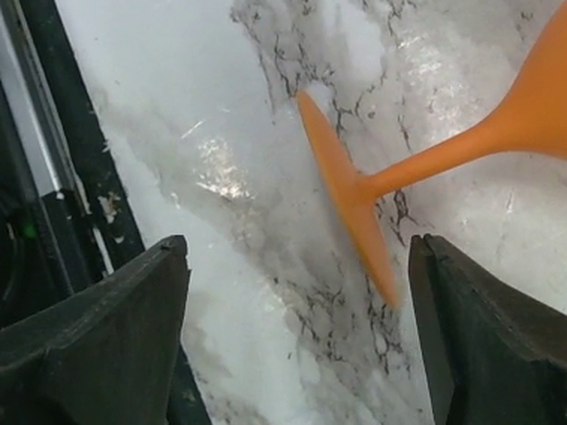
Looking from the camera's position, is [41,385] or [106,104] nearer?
[41,385]

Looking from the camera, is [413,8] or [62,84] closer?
[413,8]

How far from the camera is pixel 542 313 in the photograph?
0.092 m

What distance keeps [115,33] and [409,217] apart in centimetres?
14.7

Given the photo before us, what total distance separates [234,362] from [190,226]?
2.21 inches

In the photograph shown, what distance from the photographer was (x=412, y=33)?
8.86 inches

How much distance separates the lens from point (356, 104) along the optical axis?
8.99 inches

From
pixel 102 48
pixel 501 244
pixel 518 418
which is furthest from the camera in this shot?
pixel 102 48

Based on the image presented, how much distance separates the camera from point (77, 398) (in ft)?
0.299

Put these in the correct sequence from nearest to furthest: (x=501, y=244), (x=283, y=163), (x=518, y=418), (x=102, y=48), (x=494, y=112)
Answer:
1. (x=518, y=418)
2. (x=494, y=112)
3. (x=501, y=244)
4. (x=283, y=163)
5. (x=102, y=48)

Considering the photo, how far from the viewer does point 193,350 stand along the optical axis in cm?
23.7

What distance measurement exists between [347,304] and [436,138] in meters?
0.072

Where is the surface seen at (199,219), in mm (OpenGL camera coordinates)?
(-33, -2, -240)

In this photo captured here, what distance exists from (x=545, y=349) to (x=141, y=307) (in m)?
0.075

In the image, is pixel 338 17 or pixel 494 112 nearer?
pixel 494 112

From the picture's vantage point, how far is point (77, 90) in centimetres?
25.7

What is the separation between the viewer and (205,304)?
0.237 meters

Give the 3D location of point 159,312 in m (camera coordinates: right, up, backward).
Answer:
(-0.027, -0.022, -0.132)

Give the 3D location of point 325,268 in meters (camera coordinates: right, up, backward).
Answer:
(0.016, -0.021, -0.227)

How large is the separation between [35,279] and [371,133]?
149mm

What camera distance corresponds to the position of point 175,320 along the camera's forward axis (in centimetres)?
14.5

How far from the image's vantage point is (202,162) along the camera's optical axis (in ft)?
0.791

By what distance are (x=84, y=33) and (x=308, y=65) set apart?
10.1cm
